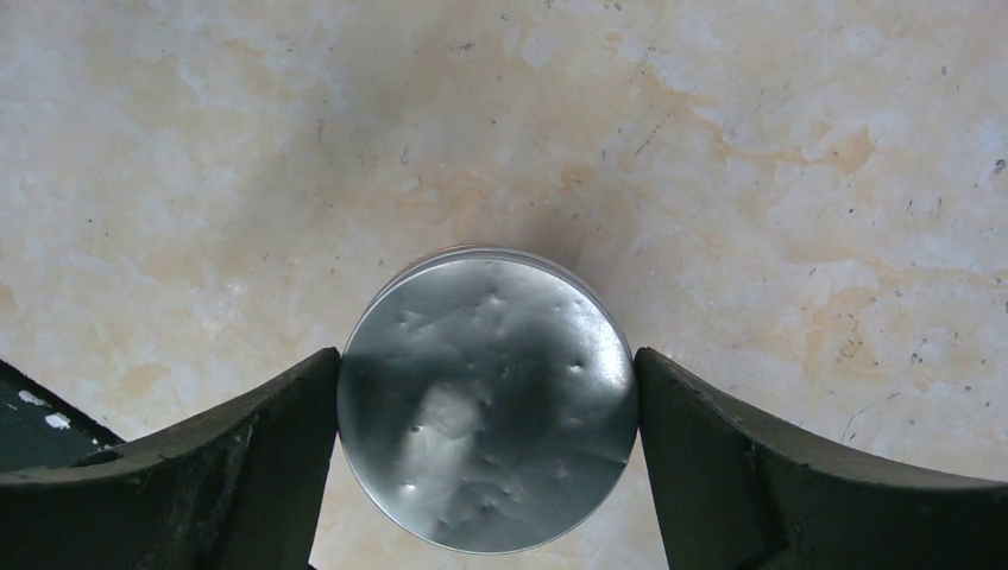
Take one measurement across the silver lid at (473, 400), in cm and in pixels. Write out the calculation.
Real size ~ 7.9 cm
Edges: (338, 400), (637, 400)
Size in pixels = 637 - 338 = 299 px
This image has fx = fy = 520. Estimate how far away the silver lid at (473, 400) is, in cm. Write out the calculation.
Distance from the camera = focal length * real size / size in pixels = 520 * 7.9 / 299 = 13.7 cm
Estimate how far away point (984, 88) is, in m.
0.203
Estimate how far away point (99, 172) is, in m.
0.229
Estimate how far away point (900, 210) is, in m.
0.208
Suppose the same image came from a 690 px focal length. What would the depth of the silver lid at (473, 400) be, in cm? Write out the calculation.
Distance from the camera = focal length * real size / size in pixels = 690 * 7.9 / 299 = 18.2 cm
